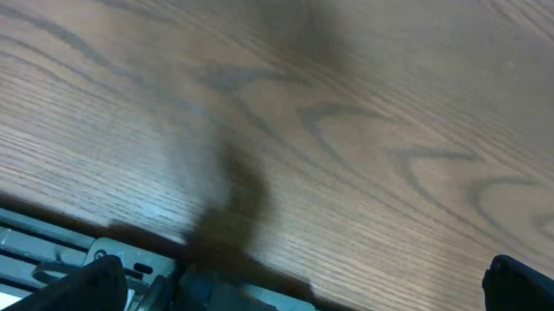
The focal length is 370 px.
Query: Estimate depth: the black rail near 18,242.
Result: Along the camera's viewing axis, the black rail near 18,242 is 30.9 centimetres out.
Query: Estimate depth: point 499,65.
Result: Along the camera's viewing axis, point 499,65 is 42.3 centimetres out.
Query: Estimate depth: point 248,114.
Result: Along the camera's viewing axis, point 248,114 is 36.7 centimetres out.
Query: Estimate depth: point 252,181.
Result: Along the camera's viewing axis, point 252,181 is 36.3 centimetres out.
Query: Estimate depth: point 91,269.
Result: Along the camera's viewing axis, point 91,269 is 8.6 centimetres out.
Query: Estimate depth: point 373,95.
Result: Along the camera's viewing axis, point 373,95 is 39.2 centimetres out.
